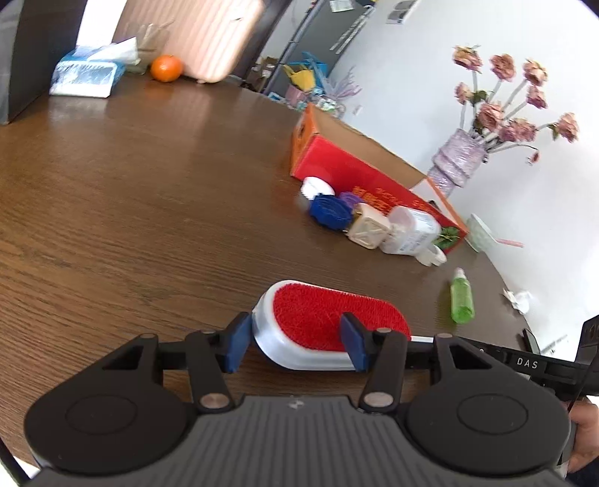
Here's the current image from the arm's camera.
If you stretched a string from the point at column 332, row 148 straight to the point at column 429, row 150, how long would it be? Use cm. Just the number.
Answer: 105.4
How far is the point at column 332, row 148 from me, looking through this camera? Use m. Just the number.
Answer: 0.351
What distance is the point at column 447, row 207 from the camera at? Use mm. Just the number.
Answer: 509
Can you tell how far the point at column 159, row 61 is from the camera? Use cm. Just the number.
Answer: 39.4
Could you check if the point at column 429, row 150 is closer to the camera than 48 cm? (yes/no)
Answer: no
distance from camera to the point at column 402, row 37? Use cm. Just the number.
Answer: 155.3
